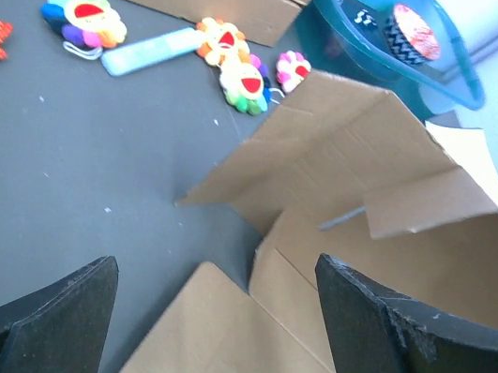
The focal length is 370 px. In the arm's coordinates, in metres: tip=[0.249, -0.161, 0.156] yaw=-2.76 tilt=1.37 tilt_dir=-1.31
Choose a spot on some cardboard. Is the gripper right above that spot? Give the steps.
Cardboard: pixel (263, 15)
Going straight down, the gripper lands at: (116, 322)
Offset right in the image ≈ 0.116 m
Offset up in the image ≈ 0.363 m
Image right, in the arm's axes = (cos(yaw), sin(yaw)) = (cos(-2.76), sin(-2.76)) = (-0.928, -0.372)
Image up, in the arm's axes = (-sin(yaw), cos(yaw)) = (0.372, -0.928)
Move = offset right × image right + offset up × image up = 0.116 × (-0.928, -0.372) + 0.363 × (0.372, -0.928) = (0.027, -0.380) m
Target = tip + move = (0.249, -0.161) + (0.027, -0.380) = (0.276, -0.541) m
Distance to move = √(0.027² + (-0.380)²) = 0.381 m
Lined up (within 0.02 m)? 0.381 ≥ 0.02, so no
